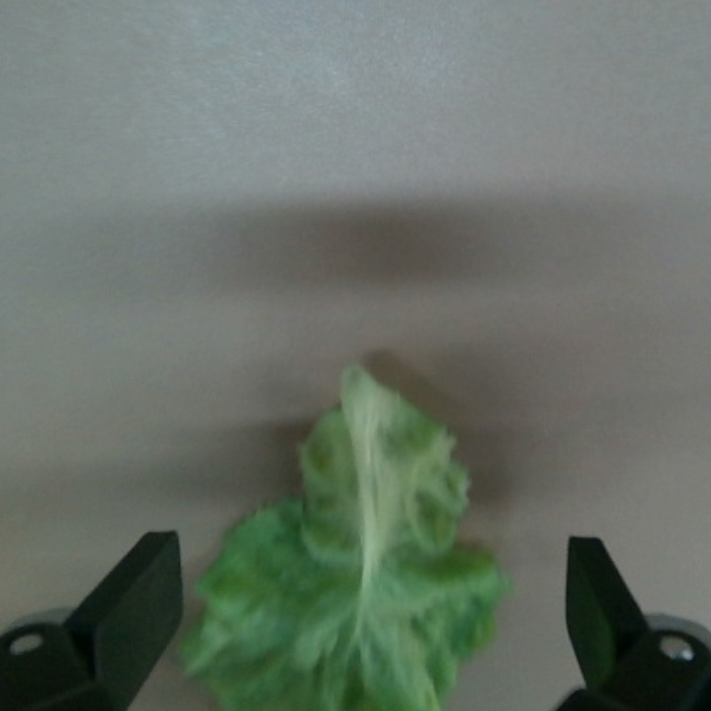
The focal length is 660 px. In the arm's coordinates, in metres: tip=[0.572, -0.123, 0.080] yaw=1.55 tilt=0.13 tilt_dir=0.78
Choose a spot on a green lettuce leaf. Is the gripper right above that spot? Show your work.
Green lettuce leaf: pixel (347, 608)
Going straight down, the gripper lands at: (373, 460)
Error right in the image ≈ -0.012 m
Error up in the image ≈ -0.063 m
Image right, in the arm's axes = (cos(yaw), sin(yaw)) = (cos(1.55), sin(1.55)) = (0.021, 1.000)
Image up, in the arm's axes = (-sin(yaw), cos(yaw)) = (-1.000, 0.021)
Move = error right · image right + error up · image up = -0.012 · (0.021, 1.000) + (-0.063) · (-1.000, 0.021) = (0.063, -0.013) m
Goal = tip + move = (0.572, -0.123) + (0.063, -0.013) = (0.635, -0.136) m
Distance to move = √(0.063² + (-0.013)²) = 0.064 m
Lined up (within 0.02 m)? 0.064 ≥ 0.02, so no
